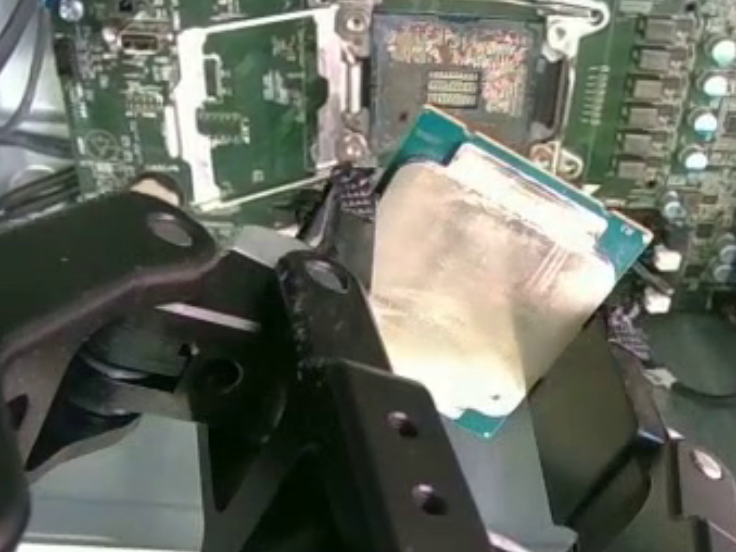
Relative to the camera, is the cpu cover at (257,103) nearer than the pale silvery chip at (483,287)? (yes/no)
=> no
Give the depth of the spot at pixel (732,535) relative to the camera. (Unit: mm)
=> around 101mm
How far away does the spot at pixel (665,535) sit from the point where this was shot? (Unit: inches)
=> around 3.9in
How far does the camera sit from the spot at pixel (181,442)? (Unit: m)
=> around 0.284m
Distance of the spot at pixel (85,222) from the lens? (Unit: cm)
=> around 9.9cm
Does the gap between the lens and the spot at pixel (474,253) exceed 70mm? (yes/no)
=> yes
